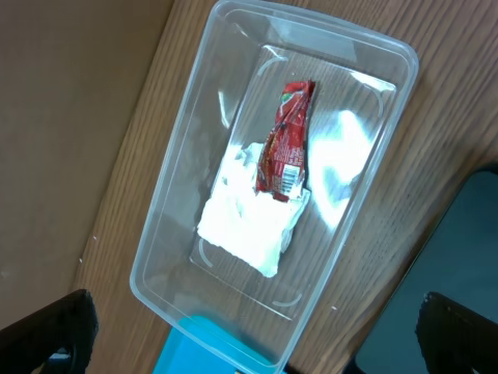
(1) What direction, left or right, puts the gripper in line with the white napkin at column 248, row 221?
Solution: left
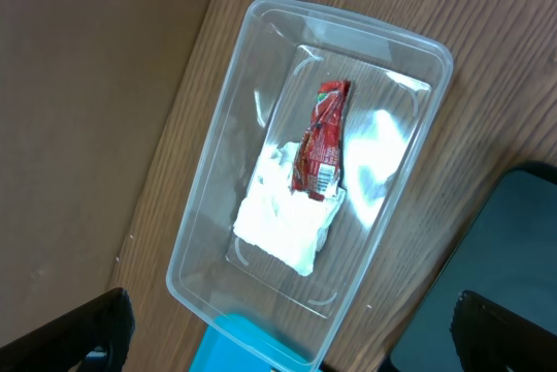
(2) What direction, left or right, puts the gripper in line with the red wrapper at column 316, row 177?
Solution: right
